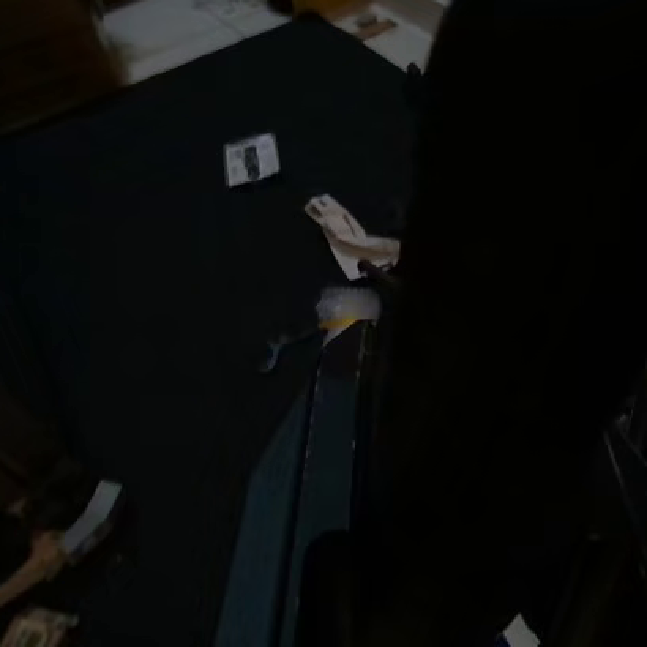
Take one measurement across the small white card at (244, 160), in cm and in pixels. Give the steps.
Real size ≈ 10.0 cm
Opposite edges: (224, 166), (277, 153)
Size in the image = √((277 - 224)² + (166 - 153)²) = 55 px
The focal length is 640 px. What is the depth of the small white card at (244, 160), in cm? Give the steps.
Depth = focal length × real size / size in the image = 640 × 10.0 / 55 = 116.4 cm
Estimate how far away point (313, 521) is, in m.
0.06
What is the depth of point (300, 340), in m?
0.93
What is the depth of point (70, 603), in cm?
72.1
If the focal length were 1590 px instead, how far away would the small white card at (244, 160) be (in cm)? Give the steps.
Depth = focal length × real size / size in the image = 1590 × 10.0 / 55 = 289.1 cm
